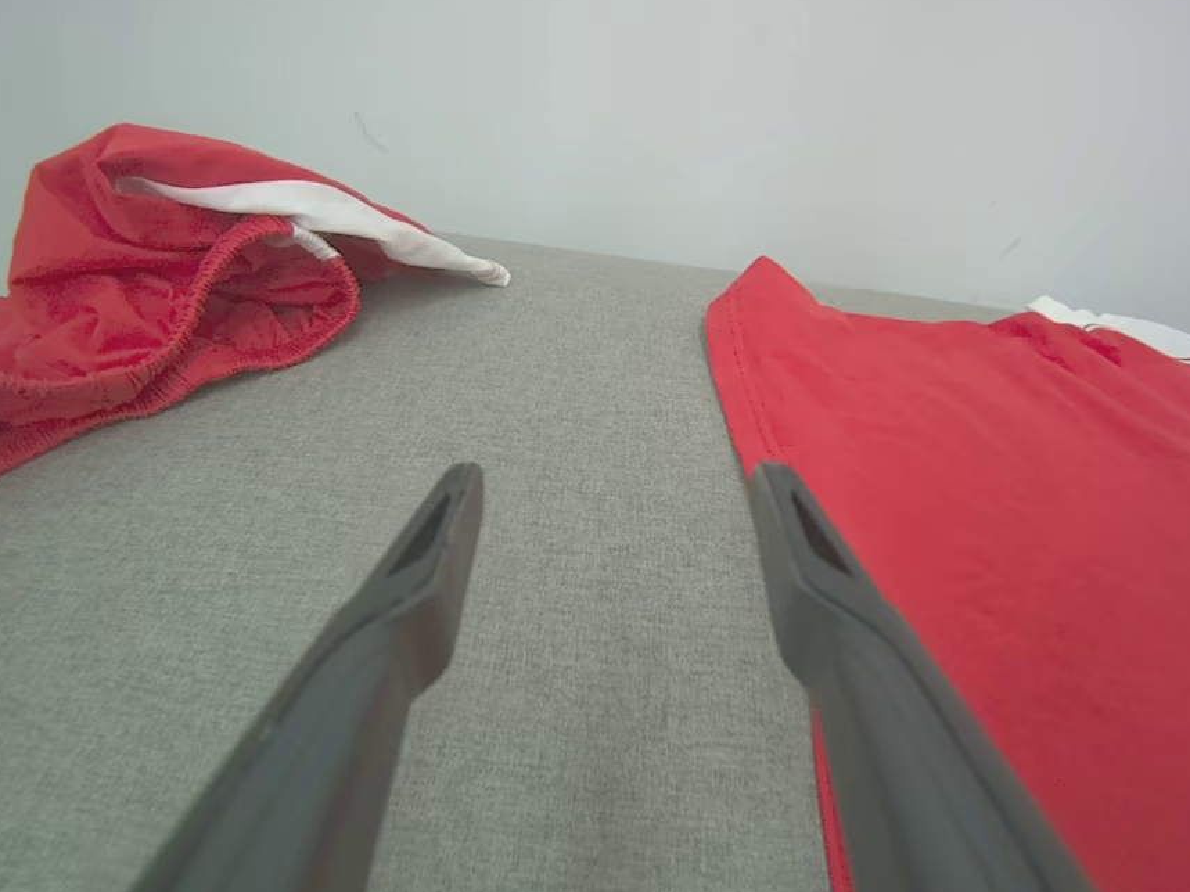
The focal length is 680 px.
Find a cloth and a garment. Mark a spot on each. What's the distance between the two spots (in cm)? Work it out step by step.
Cloth: pixel (196, 248), depth ≈ 26.5 cm
Garment: pixel (1174, 542), depth ≈ 24.4 cm
Difference across the image ≈ 39.0 cm
Depth difference = 26.5 − 24.4 = 2.1 cm
Distance = √(difference across the image² + depth difference²) = √(39.0² + 2.1²) = 39.1 cm
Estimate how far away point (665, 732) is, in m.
0.178
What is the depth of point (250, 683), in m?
0.178
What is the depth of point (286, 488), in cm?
23.0
